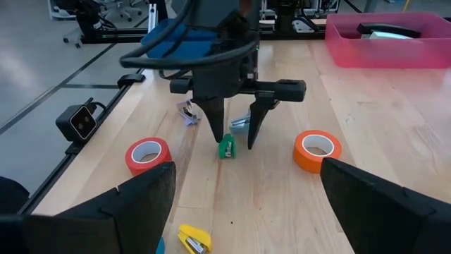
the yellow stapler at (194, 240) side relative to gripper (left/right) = left
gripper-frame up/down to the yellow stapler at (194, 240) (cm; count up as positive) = -14
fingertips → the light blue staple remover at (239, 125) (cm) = 25
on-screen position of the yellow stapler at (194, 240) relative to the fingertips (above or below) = below
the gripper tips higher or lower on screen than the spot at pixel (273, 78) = lower
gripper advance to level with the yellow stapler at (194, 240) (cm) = 8
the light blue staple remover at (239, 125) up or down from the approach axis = down
